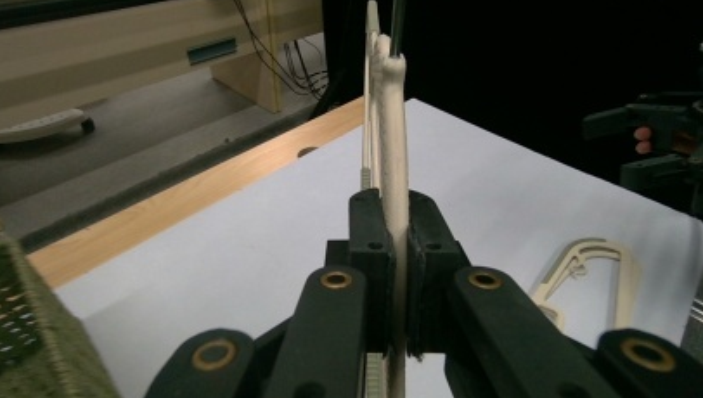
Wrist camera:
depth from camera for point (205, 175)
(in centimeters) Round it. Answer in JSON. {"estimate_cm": 57}
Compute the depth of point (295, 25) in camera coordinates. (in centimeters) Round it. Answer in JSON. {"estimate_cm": 169}
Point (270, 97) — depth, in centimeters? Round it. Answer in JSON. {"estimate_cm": 181}
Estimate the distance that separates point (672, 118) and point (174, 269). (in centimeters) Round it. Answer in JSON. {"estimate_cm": 52}
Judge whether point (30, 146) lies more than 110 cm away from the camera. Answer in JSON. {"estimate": true}
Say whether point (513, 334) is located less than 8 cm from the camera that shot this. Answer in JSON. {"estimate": true}
